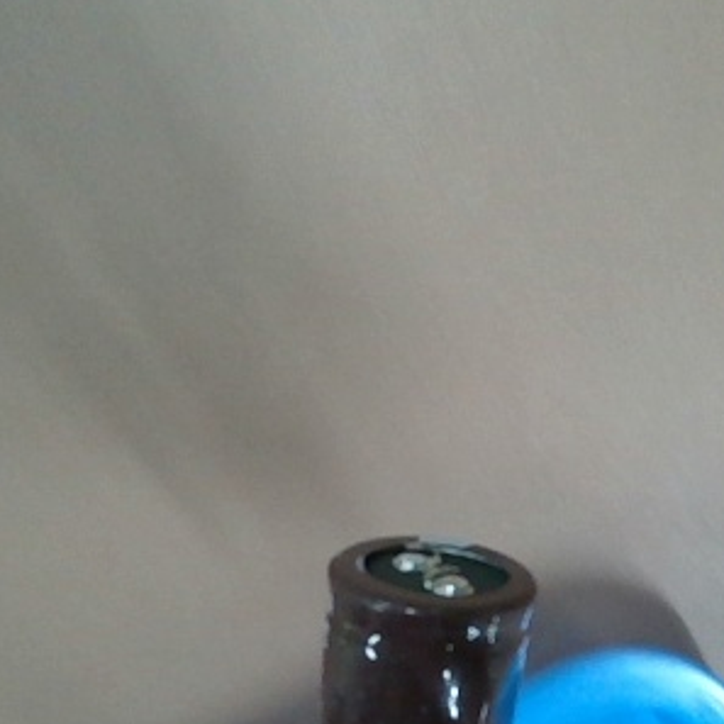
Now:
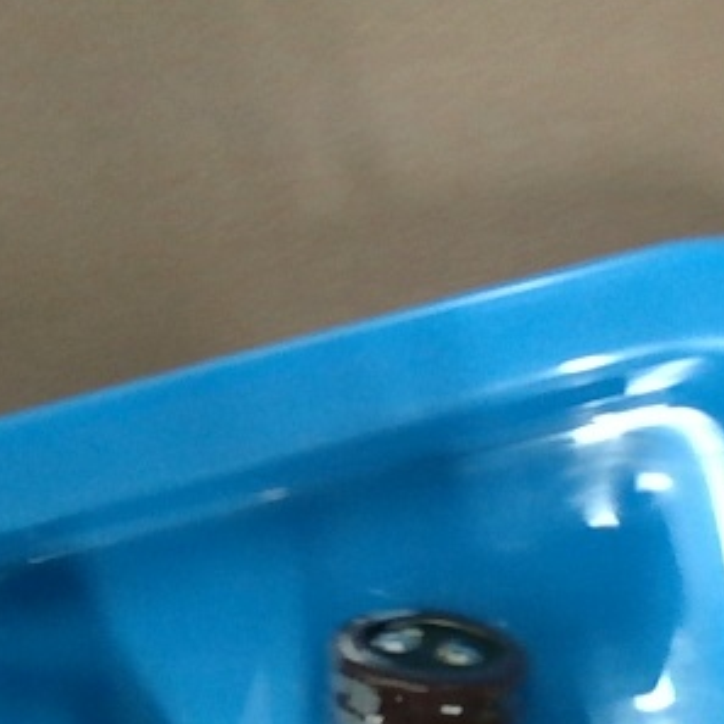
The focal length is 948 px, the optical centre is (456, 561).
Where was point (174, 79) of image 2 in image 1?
[311, 603]
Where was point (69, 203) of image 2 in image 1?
[273, 669]
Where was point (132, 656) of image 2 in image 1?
out of view
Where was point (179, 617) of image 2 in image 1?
out of view
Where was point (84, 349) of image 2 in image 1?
out of view
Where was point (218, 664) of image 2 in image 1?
out of view
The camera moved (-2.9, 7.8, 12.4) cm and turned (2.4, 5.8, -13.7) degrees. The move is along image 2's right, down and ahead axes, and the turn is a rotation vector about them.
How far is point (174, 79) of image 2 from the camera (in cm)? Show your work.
Same point in image 1: (311, 603)
Lens distortion: small
Without the rotation = (311, 603) rotated by (-2.4, -5.8, 13.7) degrees = (201, 596)
Parallax in y = 596 - 79 = 517 px
Pixels from centre = 596 - 561 = 35 px
Depth = (focal length · move down - pixels from centre · move ahead) / parallax = (948 · 7.8 - 35 · 12.4) / 517 = (7394.4 - 434) / 517 = 6960.4 / 517 = 13.5 cm
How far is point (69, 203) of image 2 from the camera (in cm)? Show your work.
Same point in image 1: (273, 669)
Lens distortion: small
Without the rotation = (273, 669) rotated by (-2.4, -5.8, 13.7) degrees = (145, 653)
Parallax in y = 653 - 203 = 450 px
Pixels from centre = 653 - 561 = 92 px
Depth = (focal length · move down - pixels from centre · move ahead) / parallax = (948 · 7.8 - 92 · 12.4) / 450 = (7394.4 - 1140.8) / 450 = 6253.6 / 450 = 13.9 cm
